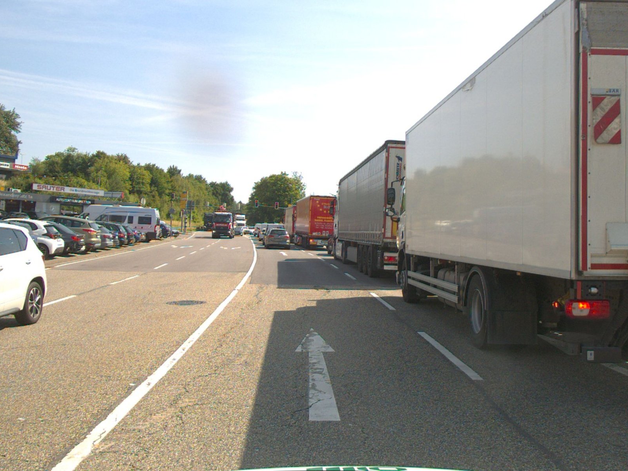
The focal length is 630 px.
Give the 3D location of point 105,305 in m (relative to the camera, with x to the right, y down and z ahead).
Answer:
(-4.11, 1.33, 12.56)

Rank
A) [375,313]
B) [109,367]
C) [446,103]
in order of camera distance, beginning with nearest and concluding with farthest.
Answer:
[109,367] → [446,103] → [375,313]

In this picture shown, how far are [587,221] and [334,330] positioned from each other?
5082 mm

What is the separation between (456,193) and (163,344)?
4.79m

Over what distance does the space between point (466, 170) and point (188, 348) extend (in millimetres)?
4548

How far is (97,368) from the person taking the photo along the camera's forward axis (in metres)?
6.99

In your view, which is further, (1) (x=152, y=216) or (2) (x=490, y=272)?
(1) (x=152, y=216)

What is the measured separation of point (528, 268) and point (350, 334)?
11.2ft

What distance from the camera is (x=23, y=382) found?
633cm

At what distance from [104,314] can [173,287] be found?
5042 millimetres

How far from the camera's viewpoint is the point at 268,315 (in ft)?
37.6

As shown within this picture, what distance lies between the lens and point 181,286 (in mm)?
16797

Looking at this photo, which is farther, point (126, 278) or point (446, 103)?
point (126, 278)

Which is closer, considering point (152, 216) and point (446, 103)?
point (446, 103)

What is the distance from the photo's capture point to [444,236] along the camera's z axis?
10527 millimetres

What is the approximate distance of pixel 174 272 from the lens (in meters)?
22.4

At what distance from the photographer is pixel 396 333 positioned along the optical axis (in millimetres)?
9728

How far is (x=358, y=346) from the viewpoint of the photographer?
28.1ft

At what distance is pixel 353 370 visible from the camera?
706 cm

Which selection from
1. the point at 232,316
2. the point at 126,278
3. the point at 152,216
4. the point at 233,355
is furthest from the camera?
the point at 152,216

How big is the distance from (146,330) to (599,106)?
6.99m

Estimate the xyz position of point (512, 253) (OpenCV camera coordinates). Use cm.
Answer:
(229, 20, 728)

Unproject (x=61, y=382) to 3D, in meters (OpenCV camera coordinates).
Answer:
(-2.50, 1.40, 6.33)
